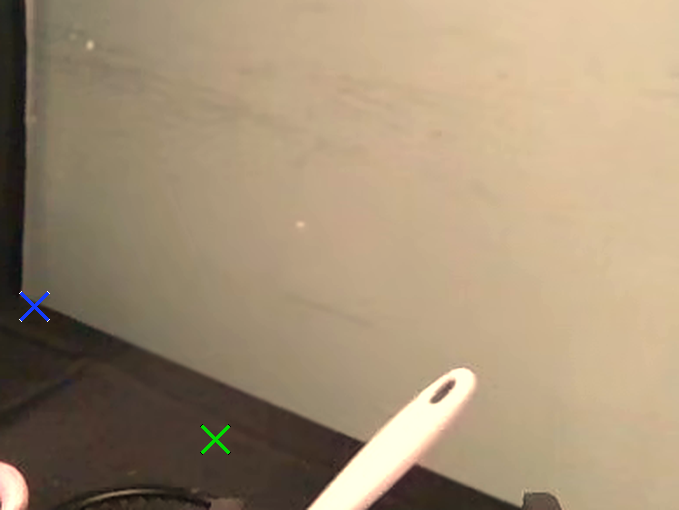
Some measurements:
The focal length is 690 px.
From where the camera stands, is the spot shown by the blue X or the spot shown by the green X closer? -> the spot shown by the green X
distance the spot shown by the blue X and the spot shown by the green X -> around 21.8 centimeters
